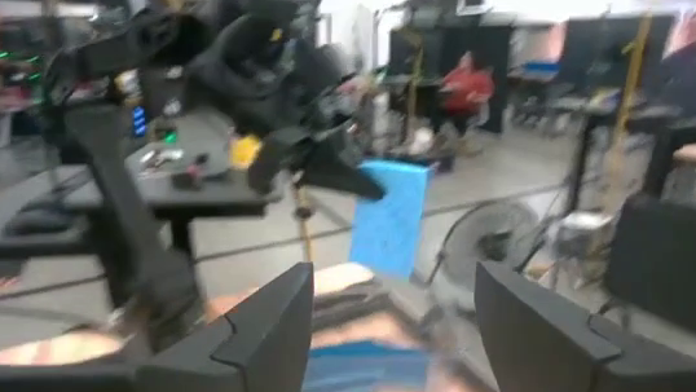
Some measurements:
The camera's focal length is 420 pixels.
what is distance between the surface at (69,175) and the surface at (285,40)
approx. 3.7ft
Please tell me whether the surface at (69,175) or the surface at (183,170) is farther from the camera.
the surface at (69,175)
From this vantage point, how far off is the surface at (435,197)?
approx. 13.1ft
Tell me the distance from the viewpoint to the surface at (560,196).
approx. 13.0ft
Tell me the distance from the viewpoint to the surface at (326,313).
approx. 2.4ft
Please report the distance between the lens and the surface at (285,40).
approx. 1.2ft
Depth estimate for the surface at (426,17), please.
approx. 17.1ft
